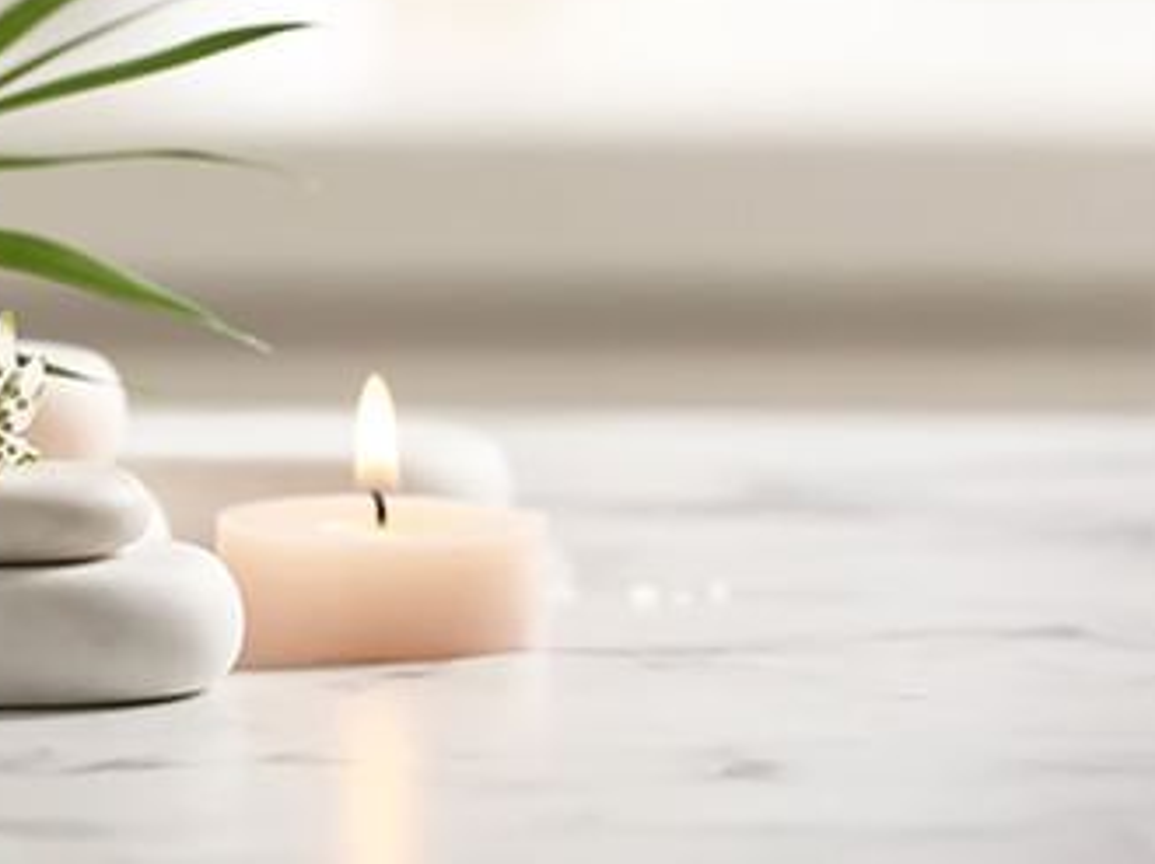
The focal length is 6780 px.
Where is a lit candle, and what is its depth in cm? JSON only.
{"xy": [383, 564], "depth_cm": 108.2}
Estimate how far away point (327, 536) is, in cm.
108.9
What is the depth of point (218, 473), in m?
1.166
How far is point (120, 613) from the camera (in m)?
1.038
